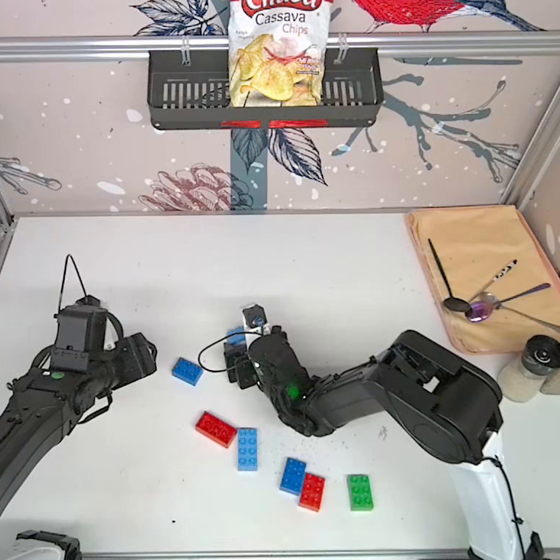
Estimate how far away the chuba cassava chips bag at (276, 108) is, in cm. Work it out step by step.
True size ≈ 14.8 cm
Edge pixels: (233, 108), (319, 108)
Size in the image = 319 − 233 = 86 px
Focal length ≈ 530 px
Depth = focal length × true size ÷ size in the image = 530 × 14.8 ÷ 86 = 91.2 cm
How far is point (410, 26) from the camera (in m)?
0.964
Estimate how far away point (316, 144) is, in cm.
117.0
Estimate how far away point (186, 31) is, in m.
0.971
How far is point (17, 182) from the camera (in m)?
1.217
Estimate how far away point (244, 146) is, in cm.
116.8
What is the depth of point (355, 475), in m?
0.842
